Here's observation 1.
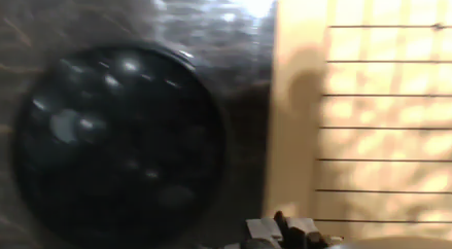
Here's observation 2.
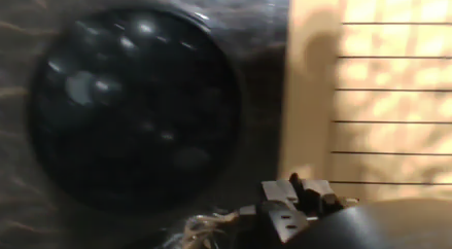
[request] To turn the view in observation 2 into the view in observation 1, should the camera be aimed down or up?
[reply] Up.
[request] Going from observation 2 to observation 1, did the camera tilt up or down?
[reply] Up.
